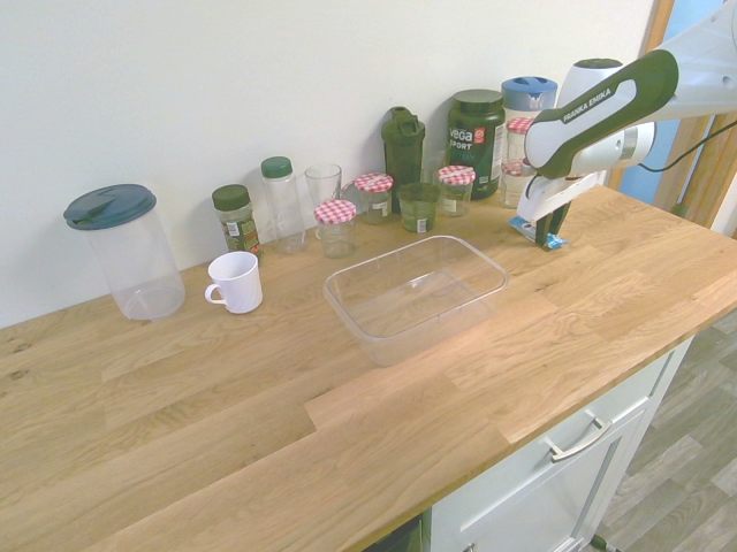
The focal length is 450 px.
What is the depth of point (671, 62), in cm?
44.9
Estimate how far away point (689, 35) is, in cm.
44.4
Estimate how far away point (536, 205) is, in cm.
77.1
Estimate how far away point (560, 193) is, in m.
0.800
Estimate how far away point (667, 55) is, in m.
0.452
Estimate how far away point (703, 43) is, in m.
0.430
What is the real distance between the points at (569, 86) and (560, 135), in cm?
14.0
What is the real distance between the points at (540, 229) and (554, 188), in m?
0.120
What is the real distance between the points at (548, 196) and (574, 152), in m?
0.202
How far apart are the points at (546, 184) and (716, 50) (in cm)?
34.4
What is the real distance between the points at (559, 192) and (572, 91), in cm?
17.9
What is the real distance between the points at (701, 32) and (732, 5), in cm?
2.8
